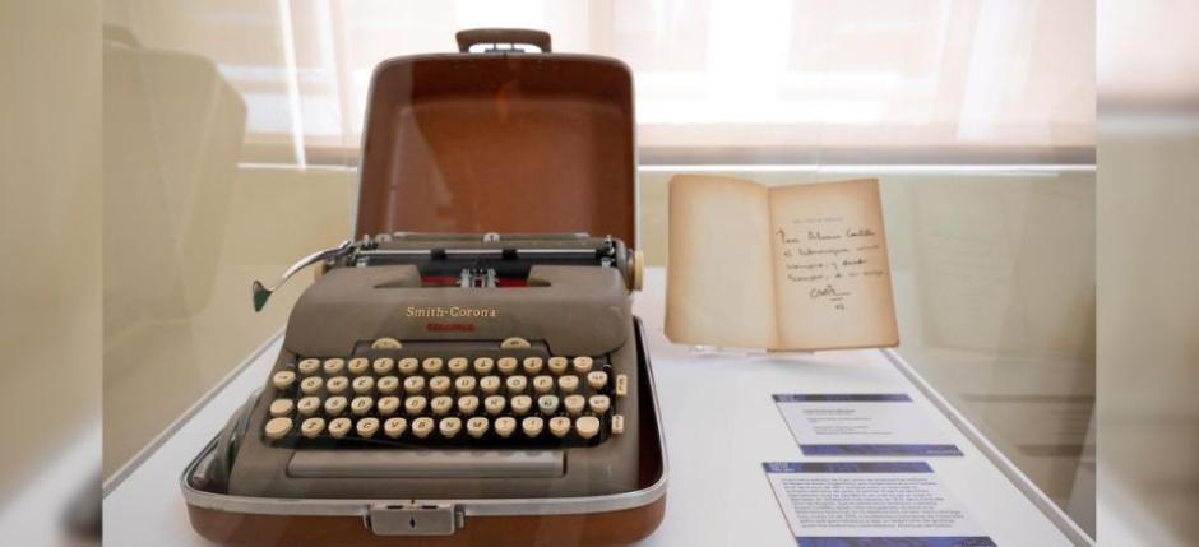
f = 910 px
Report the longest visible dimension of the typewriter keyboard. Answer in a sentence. It's 0.264m long.
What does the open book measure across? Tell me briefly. The open book: about 0.229m.
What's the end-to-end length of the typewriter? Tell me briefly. 0.325m.
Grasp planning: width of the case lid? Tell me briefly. Something like 0.333m.
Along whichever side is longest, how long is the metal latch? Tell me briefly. Approximately 0.066m.
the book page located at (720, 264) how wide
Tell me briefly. Maybe 0.112m.
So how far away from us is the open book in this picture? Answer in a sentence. I'd estimate 0.949m.
